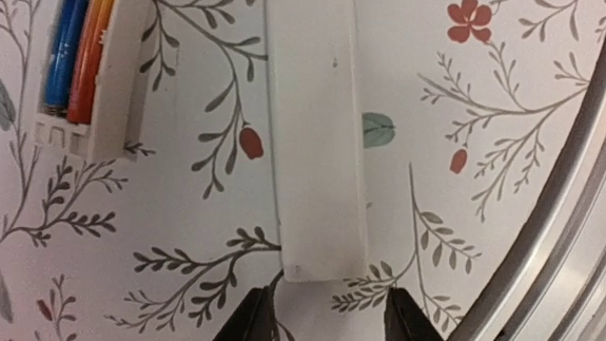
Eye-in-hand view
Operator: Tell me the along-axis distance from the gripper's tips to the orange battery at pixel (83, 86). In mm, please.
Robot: About 26 millimeters
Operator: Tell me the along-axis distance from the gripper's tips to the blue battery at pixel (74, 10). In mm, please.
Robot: About 36 millimeters
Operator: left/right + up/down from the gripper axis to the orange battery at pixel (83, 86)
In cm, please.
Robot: 7.5 centimeters left, 5.7 centimeters up
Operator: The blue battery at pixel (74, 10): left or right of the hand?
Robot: Left
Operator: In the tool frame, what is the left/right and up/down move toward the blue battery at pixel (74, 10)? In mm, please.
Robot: 82 millimeters left, 80 millimeters up
